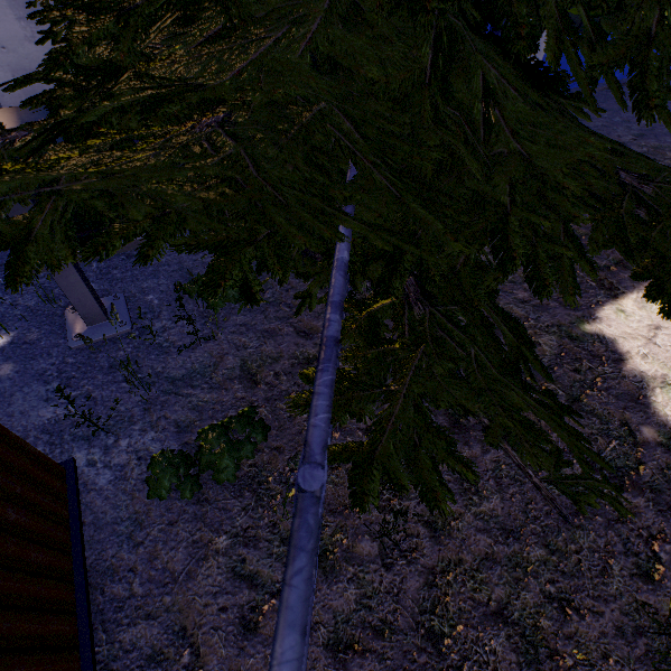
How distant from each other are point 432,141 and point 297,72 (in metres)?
0.63

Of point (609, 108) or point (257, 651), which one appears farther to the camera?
point (609, 108)

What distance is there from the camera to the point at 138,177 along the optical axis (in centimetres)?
68

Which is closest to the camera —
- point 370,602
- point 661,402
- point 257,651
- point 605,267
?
point 257,651

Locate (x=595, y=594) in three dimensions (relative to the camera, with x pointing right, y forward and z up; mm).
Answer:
(1625, 2330, -1620)

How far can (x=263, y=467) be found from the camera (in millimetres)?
2698

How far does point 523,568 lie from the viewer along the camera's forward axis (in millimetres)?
2393

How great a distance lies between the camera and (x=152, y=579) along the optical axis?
7.31ft

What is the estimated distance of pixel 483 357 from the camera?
60.4 inches

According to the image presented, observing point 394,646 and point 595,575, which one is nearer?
point 394,646

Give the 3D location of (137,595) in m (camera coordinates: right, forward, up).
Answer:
(-1.20, 2.18, -1.57)

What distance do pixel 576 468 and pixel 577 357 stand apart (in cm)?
117

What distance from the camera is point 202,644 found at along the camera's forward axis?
81.0 inches

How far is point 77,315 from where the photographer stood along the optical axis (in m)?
3.32

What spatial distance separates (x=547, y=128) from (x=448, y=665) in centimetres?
296

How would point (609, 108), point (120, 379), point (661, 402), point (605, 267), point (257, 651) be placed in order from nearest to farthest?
point (257, 651) → point (120, 379) → point (661, 402) → point (605, 267) → point (609, 108)

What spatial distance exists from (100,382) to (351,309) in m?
2.62

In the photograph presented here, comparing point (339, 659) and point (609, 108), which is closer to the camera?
point (339, 659)

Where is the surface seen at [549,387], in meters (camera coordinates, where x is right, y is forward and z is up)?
(1.92, 3.30, -0.46)

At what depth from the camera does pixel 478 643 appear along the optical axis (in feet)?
7.03

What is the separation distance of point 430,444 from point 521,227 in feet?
3.07

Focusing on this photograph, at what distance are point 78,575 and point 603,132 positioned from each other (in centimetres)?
982

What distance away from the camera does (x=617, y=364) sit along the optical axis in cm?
349
